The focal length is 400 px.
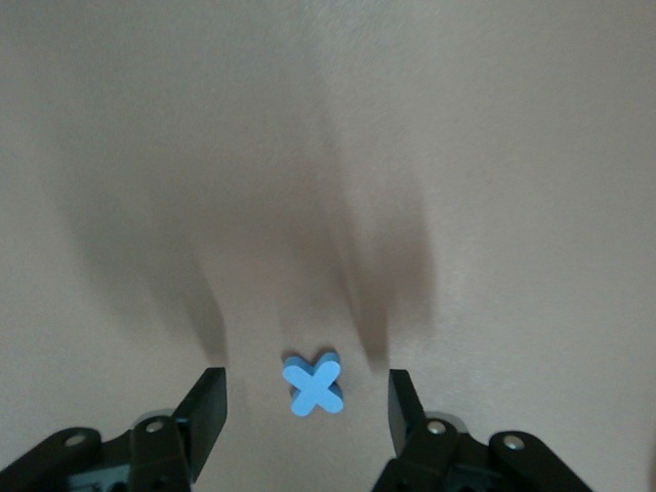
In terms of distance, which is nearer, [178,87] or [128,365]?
[178,87]

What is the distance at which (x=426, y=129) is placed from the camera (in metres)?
0.150

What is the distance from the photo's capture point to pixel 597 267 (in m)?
0.158

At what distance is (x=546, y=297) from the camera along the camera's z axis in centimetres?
16.1

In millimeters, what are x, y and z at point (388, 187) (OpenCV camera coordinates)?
(22, -25, 155)

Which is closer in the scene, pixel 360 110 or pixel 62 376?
pixel 360 110

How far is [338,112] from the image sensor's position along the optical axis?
150mm

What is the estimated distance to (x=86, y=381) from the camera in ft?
0.580

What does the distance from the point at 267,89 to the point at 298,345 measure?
10.4 cm

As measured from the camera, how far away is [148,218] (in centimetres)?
16.1

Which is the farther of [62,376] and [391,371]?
[62,376]

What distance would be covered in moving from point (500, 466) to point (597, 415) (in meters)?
0.104

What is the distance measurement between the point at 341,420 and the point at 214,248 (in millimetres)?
94

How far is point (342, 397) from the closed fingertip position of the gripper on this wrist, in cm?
1.6

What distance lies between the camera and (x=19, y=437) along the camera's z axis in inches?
7.23

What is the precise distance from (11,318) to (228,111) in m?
0.131

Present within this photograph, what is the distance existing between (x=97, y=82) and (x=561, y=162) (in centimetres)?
18.0

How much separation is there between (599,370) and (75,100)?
23.9 centimetres

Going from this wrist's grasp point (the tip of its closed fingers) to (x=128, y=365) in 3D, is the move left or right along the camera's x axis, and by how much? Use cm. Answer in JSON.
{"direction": "left", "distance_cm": 7.9}

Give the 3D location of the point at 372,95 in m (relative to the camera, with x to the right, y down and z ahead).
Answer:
(0.015, -0.058, 0.148)

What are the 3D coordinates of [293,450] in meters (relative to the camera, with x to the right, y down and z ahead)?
(-0.017, 0.091, 0.180)

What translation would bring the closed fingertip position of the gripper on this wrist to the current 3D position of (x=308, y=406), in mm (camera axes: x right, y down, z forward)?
(1, 3, 3)

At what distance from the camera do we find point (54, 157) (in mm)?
157

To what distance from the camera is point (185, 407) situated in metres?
0.125

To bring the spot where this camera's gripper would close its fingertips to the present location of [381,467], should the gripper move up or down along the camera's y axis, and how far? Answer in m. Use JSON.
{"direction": "down", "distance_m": 0.037}
